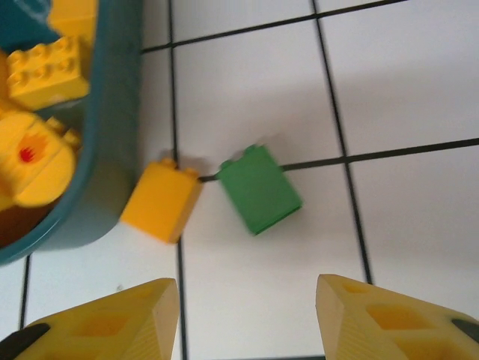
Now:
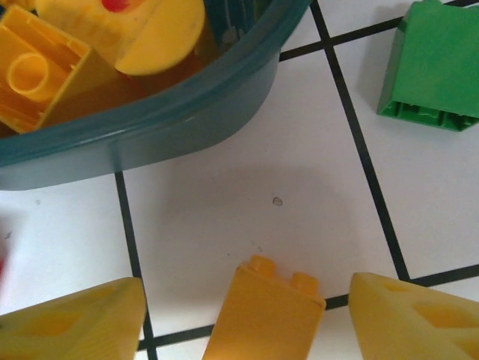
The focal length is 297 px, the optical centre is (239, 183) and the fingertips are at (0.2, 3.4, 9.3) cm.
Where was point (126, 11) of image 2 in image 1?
[29, 163]
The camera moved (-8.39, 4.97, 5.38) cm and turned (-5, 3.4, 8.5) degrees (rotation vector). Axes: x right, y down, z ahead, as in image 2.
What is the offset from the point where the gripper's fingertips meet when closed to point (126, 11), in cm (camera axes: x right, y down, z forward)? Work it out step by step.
Same point in image 1: (29, 163)
Lens distortion: small
With the camera's turn undone = (29, 163) rotated by (5, -3.4, -8.5) degrees = (-2, 170)
Shift in y = 170 - 11 = 159 px
Pixels from centre = 170 - 183 = -13 px
Depth = (focal length · move down - pixels from centre · move ahead) / shift = (297 · 4.97 - (-13) · 5.38) / 159 = (1476.09 - (-69.94)) / 159 = 1546.03 / 159 = 9.7 cm
Right of the camera = (x - centre x) · depth / focal length = (126 - 239) · 9.7 / 297 = -3.7 cm
Down from the camera = (y - centre y) · depth / focal length = (11 - 183) · 9.7 / 297 = -5.6 cm
From the fingertips = (right, down, depth) - fingertips = (-3.7, -5.6, 9.7) - (0.2, 3.4, 9.3) = (-3.9, -9.0, 0.4) cm
Between the fingers? no
